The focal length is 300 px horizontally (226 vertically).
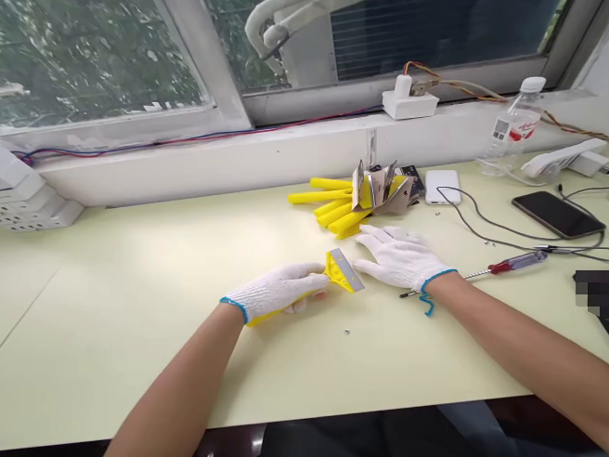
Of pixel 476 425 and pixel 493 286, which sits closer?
pixel 493 286

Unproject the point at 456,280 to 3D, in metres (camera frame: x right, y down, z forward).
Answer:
(0.204, 0.092, 0.372)

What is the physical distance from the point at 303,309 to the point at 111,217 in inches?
23.61

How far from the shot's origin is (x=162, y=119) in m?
0.685

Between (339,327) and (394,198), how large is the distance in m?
0.333

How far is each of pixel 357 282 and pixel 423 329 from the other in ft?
0.403

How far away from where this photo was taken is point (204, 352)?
1.087ft

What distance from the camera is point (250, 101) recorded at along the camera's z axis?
676 mm

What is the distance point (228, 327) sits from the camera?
0.349m

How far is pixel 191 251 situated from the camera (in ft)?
2.312

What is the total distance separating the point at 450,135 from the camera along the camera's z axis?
0.647 metres

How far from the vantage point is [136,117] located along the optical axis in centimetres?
67.6

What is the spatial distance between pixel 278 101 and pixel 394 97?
0.809 feet

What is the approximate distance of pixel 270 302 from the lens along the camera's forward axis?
1.205 ft

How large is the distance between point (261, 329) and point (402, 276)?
8.98 inches

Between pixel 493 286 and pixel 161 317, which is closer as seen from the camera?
pixel 493 286

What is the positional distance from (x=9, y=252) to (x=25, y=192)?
0.676 ft

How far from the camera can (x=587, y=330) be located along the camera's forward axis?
33.3 centimetres

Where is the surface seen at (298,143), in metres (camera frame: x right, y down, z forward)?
(-0.009, -0.231, 0.642)

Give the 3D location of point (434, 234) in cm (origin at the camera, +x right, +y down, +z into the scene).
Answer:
(23.5, 1.5, 51.4)
